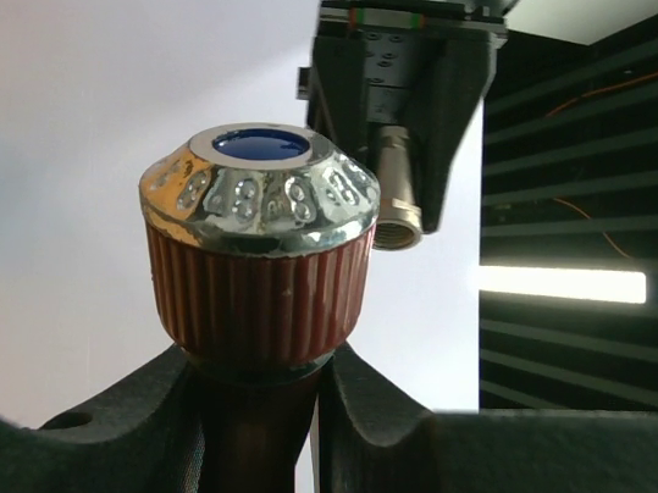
[INFO] point <597, 227> camera distance: 208 cm.
[INFO] the fitting at <396, 197> range from camera: 20 cm.
[INFO] measured depth of the knob at <260, 244>: 7 cm.
[INFO] depth reading for point <437, 222>: 21 cm.
[INFO] point <104, 270> z-depth: 74 cm.
[INFO] point <286, 55> vs point <538, 162> closest: Point <286, 55>.
